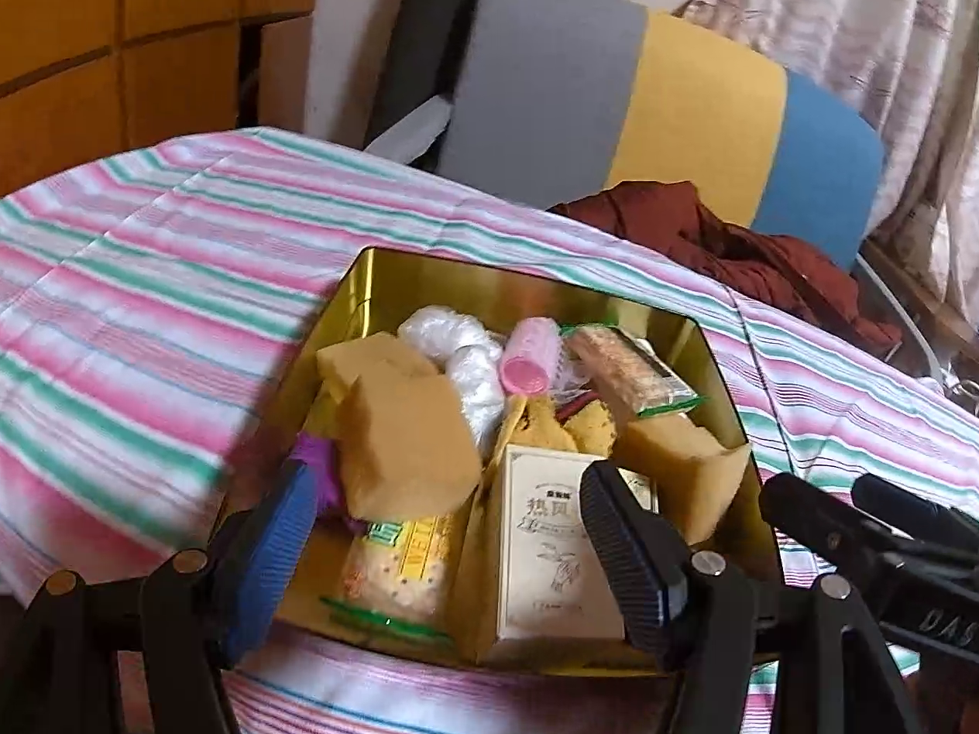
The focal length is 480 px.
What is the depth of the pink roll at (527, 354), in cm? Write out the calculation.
Real size: about 3.7 cm
Edges: (504, 349), (558, 362)
Size in pixels = sqrt((558 - 504)^2 + (362 - 349)^2) = 56 px
Depth = focal length * real size / size in pixels = 480 * 3.7 / 56 = 31.7 cm
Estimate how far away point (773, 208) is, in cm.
91.6
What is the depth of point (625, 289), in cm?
46.2
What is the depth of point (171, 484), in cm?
22.9
